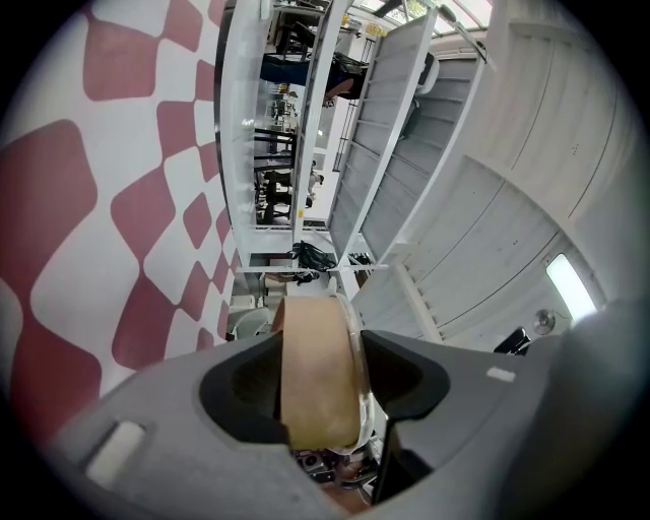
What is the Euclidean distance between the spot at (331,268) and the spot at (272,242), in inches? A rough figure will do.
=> 31
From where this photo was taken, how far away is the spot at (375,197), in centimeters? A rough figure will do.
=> 168
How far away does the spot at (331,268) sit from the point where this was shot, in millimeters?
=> 1472
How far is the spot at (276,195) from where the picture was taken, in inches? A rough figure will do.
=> 103
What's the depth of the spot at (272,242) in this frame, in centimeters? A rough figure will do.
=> 174
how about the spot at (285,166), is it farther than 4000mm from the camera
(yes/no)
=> No.
